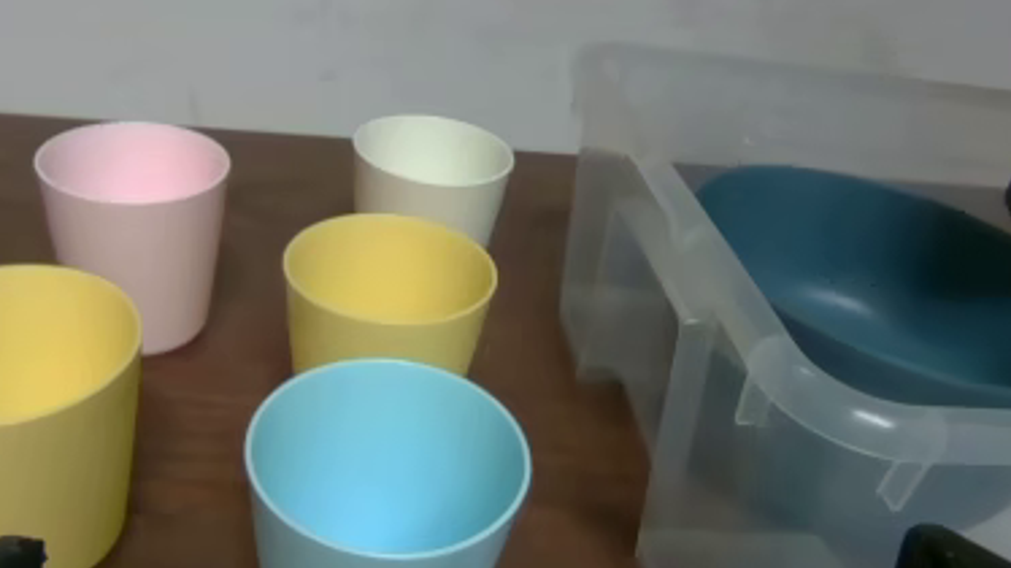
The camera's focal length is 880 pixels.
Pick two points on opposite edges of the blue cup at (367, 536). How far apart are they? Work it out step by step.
Real span ≈ 6.1 cm
Edge pixels: (258, 536), (504, 536)
Span in the image = 504 - 258 = 246 px
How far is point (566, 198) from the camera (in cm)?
58.1
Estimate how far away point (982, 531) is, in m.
0.215
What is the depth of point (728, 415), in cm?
23.9
